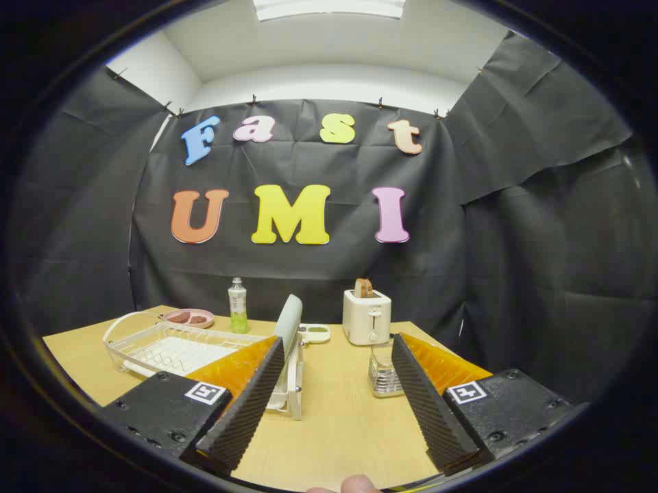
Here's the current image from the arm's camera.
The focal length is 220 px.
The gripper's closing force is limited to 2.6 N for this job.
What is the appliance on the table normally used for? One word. Toasting
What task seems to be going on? A gripper seems to be handling tableware at a white wire rack on the table.
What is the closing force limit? The closing force limit is 2.6 N.
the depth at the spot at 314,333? 0.657 m
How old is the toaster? The photo can't show how old the toaster is.
